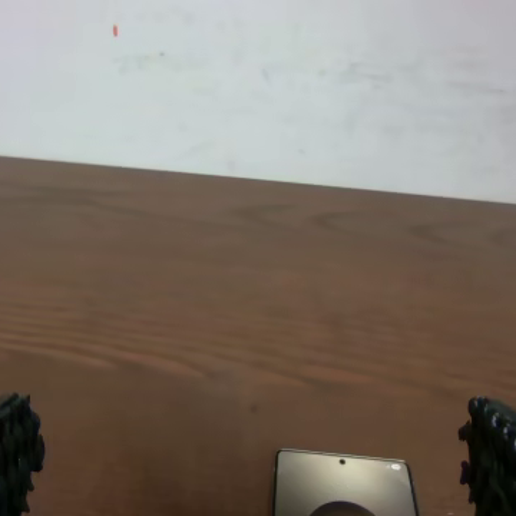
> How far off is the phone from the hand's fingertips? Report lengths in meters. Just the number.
0.184
